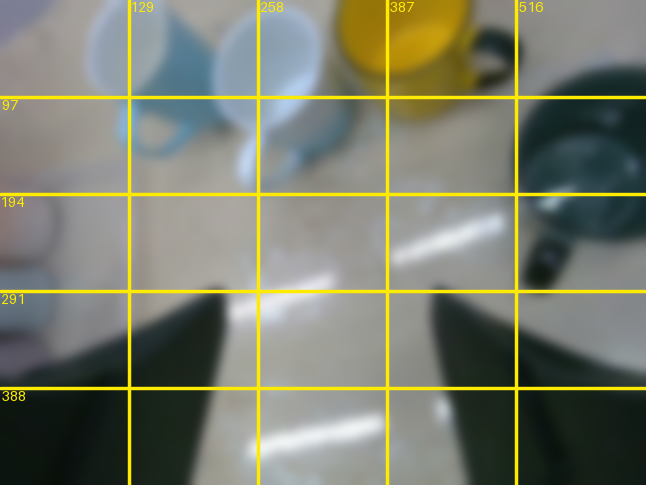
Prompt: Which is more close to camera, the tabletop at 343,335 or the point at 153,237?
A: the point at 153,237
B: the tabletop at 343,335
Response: B

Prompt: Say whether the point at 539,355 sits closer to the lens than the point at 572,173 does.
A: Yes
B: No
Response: A

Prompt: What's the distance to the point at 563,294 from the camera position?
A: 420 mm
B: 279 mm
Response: B

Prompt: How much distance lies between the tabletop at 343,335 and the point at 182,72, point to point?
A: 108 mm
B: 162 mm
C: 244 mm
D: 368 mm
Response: C

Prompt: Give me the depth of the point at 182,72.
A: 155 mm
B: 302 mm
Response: B

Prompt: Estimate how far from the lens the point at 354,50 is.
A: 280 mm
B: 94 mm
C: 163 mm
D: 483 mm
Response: A

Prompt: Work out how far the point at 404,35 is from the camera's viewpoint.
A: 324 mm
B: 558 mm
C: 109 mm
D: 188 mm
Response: A

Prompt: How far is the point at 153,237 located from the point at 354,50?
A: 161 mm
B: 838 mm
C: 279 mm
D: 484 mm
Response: C

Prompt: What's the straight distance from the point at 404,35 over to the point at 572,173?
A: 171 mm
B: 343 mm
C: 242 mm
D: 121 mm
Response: A

